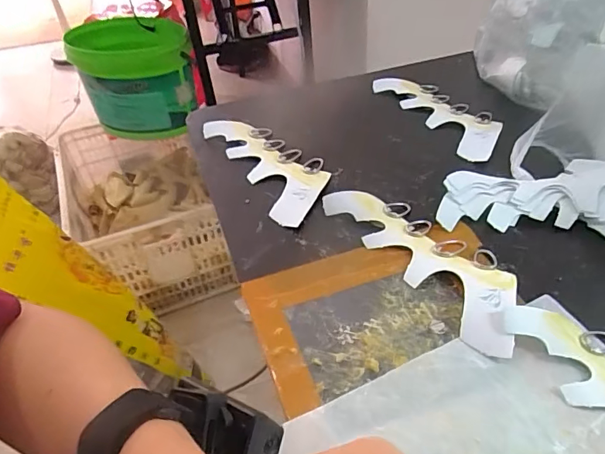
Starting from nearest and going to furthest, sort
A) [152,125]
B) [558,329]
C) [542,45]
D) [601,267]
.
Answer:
[558,329] → [601,267] → [542,45] → [152,125]

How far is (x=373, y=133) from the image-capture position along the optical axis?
23.63 inches

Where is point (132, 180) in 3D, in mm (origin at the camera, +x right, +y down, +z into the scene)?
(-582, -155, 1628)

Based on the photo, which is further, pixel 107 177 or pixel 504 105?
pixel 107 177

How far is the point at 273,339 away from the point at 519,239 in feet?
0.821

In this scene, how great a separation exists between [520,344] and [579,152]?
273mm

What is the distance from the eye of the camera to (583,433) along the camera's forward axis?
29.1 centimetres

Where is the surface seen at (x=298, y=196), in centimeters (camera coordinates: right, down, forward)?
(-0.3, -3.1, 49.5)

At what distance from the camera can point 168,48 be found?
137.0 cm

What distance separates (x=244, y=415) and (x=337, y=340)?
4.92 inches

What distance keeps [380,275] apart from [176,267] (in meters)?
0.969

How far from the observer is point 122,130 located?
1464mm

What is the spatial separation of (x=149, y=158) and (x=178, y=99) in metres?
0.365

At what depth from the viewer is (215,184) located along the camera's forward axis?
532 mm

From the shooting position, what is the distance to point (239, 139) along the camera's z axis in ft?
1.963

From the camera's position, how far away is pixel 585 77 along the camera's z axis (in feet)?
1.703

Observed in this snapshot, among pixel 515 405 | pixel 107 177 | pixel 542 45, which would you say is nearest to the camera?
pixel 515 405

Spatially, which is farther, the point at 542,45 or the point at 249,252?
the point at 542,45

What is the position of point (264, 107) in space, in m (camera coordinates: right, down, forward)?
(-0.052, -0.165, 0.660)

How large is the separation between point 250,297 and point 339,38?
1298 mm

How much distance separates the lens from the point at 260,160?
0.556 m

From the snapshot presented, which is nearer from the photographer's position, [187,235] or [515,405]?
[515,405]

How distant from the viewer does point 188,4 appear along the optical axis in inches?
55.99
